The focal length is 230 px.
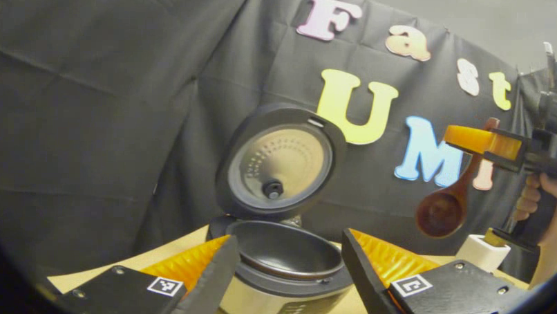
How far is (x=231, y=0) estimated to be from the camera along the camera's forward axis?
0.837 metres

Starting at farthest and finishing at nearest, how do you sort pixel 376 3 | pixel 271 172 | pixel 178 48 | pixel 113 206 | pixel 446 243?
pixel 376 3
pixel 446 243
pixel 178 48
pixel 113 206
pixel 271 172

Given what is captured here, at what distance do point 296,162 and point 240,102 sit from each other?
540mm

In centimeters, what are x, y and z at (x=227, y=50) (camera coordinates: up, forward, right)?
(53.7, 87.4, -24.3)

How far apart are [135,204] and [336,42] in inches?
46.31

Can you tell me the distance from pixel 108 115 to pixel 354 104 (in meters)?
0.925

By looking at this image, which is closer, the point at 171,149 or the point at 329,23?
the point at 171,149

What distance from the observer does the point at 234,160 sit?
356 millimetres

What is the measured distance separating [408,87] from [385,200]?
1.957 ft

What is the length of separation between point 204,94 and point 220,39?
1.099 ft

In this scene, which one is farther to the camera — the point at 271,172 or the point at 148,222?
the point at 148,222

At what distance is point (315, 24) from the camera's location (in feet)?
3.019

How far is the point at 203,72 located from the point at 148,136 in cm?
40.4

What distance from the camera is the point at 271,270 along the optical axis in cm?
24.1

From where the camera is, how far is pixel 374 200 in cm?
84.2

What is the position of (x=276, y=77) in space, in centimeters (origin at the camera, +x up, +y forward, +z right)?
(38.3, 88.0, -1.0)

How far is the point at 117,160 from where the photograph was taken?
0.576 meters

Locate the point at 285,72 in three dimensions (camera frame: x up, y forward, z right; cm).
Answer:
(41.2, 88.4, 2.9)

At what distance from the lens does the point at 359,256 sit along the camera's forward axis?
11.0 cm

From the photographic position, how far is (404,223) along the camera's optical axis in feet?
2.718

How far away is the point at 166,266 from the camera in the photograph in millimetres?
95

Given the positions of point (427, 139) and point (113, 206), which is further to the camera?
point (427, 139)

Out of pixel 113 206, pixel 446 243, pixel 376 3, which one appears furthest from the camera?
pixel 376 3
